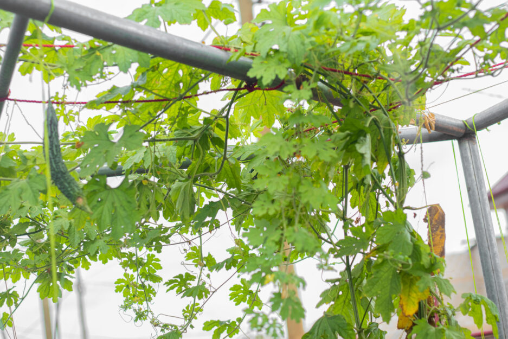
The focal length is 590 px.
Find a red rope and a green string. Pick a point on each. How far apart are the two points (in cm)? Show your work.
Red rope: pixel (330, 70), depth ≈ 135.2 cm
Green string: pixel (464, 217), depth ≈ 195.8 cm
Offset in the image plane ≈ 65.0 cm
Depth offset = 195.8 - 135.2 = 60.6 cm
Straight-line distance = √(offset in the image plane² + depth offset²) = √(65.0² + 60.6²) = 88.9 cm
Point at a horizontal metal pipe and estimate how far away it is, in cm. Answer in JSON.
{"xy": [424, 136], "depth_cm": 214.2}
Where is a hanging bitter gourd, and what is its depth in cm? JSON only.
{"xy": [60, 166], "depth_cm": 129.8}
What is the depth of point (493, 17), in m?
1.183
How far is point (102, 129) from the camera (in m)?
1.336
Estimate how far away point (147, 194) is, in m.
1.581
